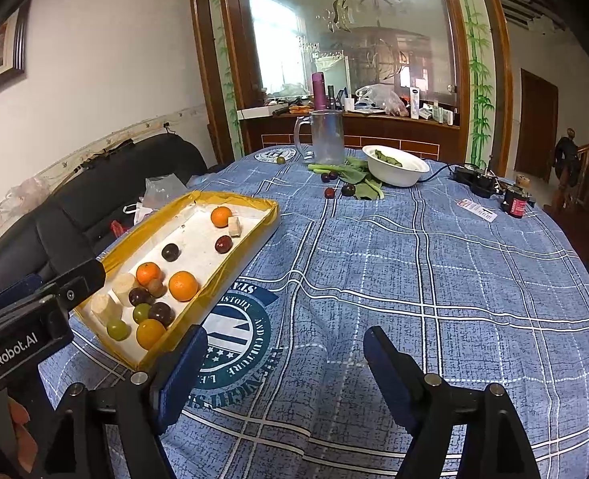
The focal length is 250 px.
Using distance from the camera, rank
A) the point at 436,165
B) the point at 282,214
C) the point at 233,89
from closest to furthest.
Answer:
the point at 282,214
the point at 436,165
the point at 233,89

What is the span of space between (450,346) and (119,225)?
88.7cm

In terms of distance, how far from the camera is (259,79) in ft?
4.37

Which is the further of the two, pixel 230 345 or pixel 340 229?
pixel 340 229

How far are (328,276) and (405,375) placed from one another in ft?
0.69

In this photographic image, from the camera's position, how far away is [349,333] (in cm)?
20.0

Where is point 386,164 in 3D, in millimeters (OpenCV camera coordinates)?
(174, -145, 431)

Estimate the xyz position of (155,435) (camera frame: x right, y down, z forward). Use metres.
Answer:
(-0.038, 0.053, 0.043)

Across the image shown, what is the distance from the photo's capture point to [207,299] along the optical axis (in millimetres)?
234

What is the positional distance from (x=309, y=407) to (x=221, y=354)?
0.10m

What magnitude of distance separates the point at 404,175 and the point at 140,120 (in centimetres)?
147.2

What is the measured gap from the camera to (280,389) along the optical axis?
15.8cm

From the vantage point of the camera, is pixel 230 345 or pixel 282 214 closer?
pixel 230 345

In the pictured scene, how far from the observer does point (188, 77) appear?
1376 millimetres

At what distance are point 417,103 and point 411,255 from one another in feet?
3.32

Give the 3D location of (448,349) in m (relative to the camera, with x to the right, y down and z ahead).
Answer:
(0.144, 0.097, 0.177)

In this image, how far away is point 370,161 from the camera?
47.3 cm

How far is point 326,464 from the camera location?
0.371 feet

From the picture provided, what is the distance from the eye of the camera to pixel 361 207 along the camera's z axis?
1.303 ft

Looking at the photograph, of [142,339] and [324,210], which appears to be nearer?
[142,339]

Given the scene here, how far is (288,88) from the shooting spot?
1.33 m

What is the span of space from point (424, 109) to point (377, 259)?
1089mm

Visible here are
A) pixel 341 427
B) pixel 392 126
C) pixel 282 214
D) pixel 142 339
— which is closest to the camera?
pixel 341 427
